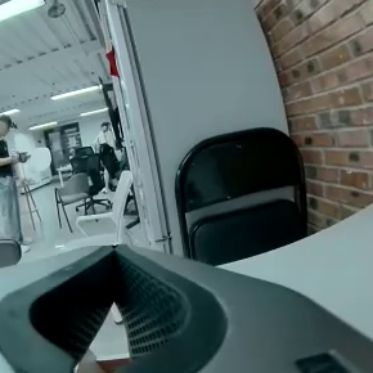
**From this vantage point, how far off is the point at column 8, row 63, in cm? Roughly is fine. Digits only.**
185

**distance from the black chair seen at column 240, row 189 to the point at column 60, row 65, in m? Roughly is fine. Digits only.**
3.50

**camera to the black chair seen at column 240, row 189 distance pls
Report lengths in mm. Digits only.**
613

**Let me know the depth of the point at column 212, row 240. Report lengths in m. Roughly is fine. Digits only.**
0.63

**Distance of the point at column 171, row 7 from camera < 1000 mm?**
yep

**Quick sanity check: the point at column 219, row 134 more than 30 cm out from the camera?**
yep

